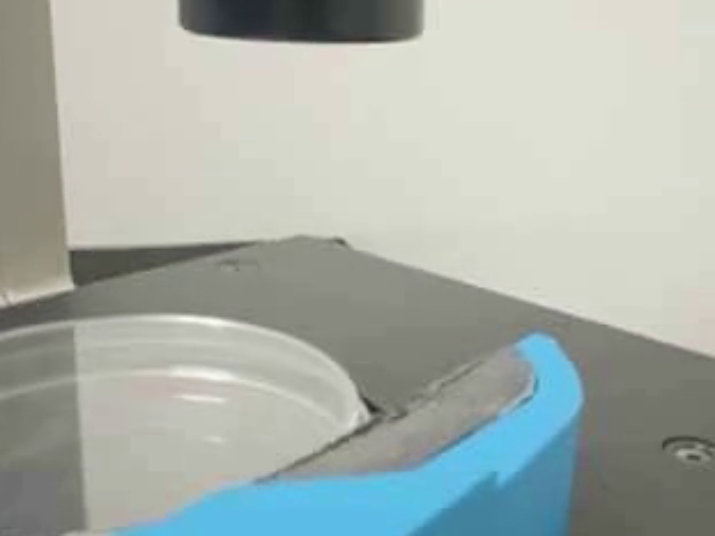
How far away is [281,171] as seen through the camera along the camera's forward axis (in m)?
0.951

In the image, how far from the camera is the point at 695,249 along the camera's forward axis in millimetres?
761

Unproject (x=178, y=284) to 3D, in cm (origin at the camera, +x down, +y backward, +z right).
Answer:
(0.4, -28.1, -4.9)

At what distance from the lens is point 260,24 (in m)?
0.179

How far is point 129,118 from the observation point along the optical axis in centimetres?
96.1

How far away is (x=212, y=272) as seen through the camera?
29.0 cm

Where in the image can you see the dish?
(77, 426)

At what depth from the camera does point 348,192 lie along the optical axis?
0.934m

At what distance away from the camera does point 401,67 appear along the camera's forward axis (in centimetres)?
86.4

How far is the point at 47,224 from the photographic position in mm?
292
